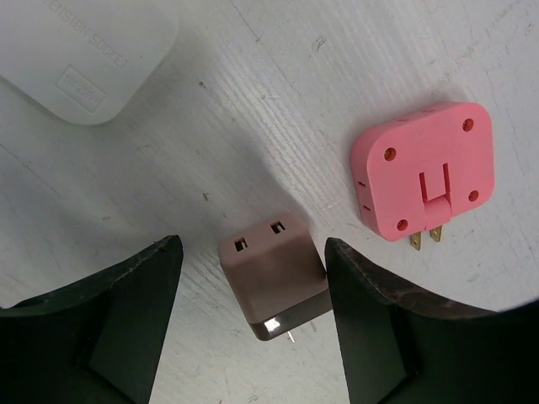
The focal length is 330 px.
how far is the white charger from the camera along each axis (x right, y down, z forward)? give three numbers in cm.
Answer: [-6.1, -5.0, 10.8]
